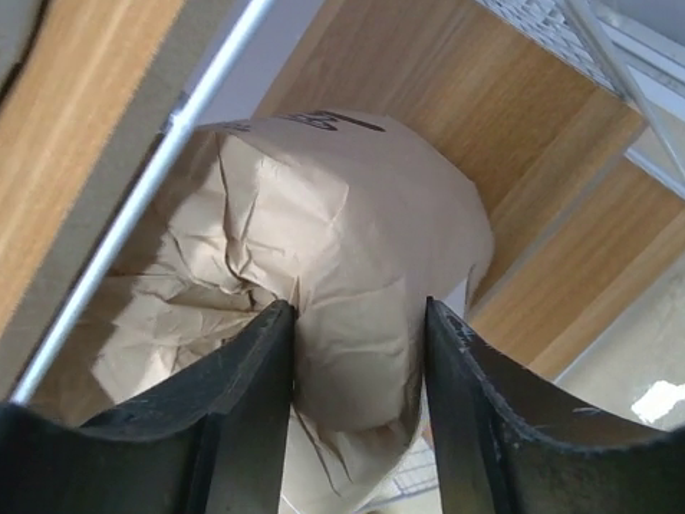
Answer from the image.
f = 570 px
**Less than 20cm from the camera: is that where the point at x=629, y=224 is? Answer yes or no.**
No

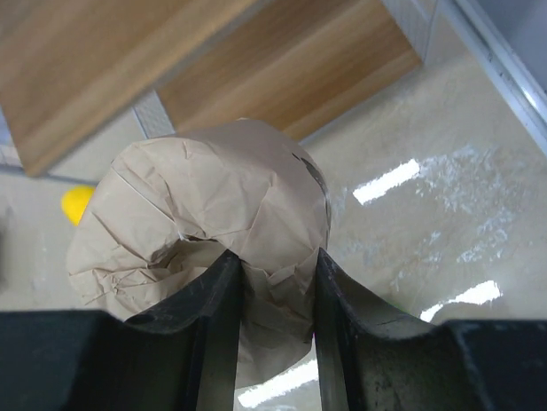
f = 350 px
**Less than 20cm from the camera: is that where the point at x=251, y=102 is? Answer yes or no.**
No

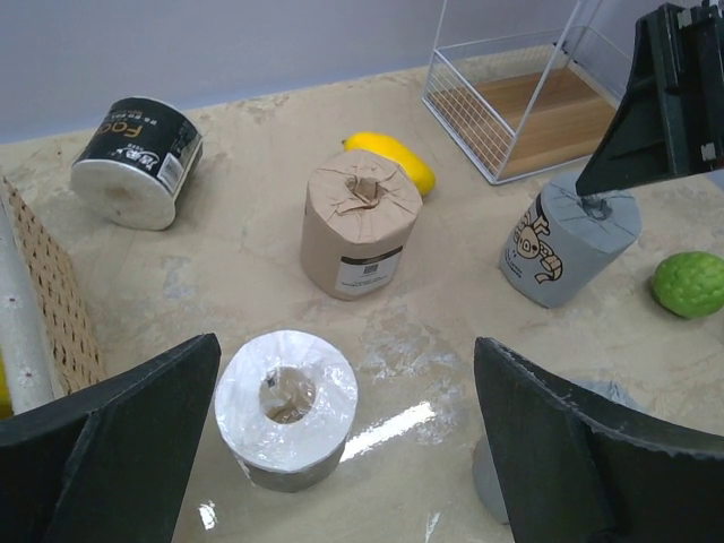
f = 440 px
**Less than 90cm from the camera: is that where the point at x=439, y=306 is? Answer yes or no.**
Yes

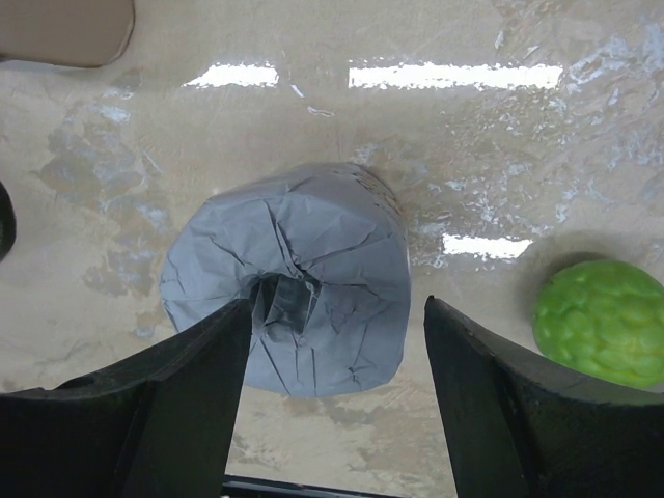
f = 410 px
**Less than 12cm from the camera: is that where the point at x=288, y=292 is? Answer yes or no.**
No

